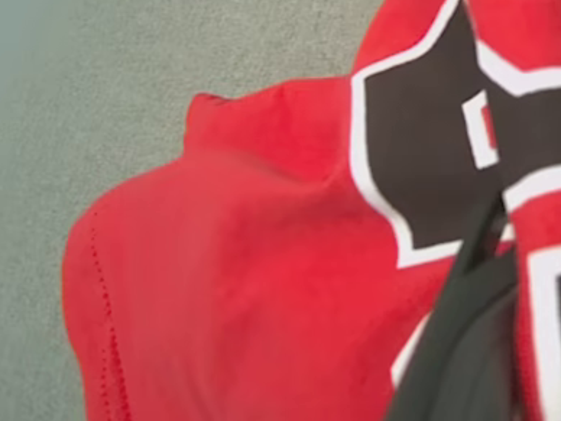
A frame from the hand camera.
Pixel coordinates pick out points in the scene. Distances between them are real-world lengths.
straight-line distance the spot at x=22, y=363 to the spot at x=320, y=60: 7.9 inches
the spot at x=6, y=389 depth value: 14.8 inches
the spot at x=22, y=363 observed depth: 14.6 inches
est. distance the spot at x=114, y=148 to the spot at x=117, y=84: 1.7 inches
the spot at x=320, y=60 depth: 10.2 inches
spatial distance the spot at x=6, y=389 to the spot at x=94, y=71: 6.4 inches
